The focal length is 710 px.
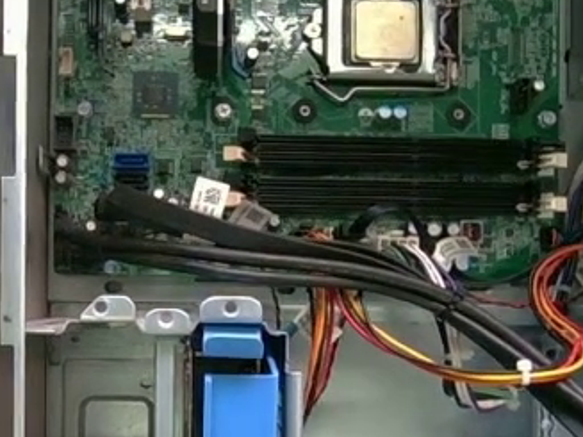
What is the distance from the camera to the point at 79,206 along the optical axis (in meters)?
0.327

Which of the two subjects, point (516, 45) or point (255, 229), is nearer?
point (255, 229)

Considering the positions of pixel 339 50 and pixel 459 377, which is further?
pixel 339 50

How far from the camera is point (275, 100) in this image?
1.140ft

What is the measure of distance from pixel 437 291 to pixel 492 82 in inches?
5.12

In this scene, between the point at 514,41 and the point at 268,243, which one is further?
the point at 514,41

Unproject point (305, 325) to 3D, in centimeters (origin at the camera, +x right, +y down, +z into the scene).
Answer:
(0.6, 4.4, 28.7)

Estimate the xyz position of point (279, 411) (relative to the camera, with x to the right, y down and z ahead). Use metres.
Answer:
(-0.004, 0.056, 0.202)

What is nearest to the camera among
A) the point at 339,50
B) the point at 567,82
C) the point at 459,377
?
the point at 459,377

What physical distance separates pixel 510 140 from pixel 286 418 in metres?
0.209

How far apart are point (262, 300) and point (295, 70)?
119mm

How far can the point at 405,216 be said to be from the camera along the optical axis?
33.8cm

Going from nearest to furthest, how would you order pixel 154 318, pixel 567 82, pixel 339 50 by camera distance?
pixel 154 318
pixel 339 50
pixel 567 82

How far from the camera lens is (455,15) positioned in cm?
36.3

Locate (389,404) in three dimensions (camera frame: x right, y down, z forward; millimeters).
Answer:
(49, 93, 355)

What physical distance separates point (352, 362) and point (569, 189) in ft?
0.441

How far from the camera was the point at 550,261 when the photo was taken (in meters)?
0.330

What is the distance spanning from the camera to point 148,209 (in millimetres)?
269

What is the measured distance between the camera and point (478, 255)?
0.350m

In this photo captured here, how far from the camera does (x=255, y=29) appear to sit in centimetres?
35.1

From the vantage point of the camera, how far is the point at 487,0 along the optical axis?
0.369 metres

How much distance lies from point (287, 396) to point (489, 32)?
0.774 ft

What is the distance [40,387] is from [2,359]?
5.95 inches
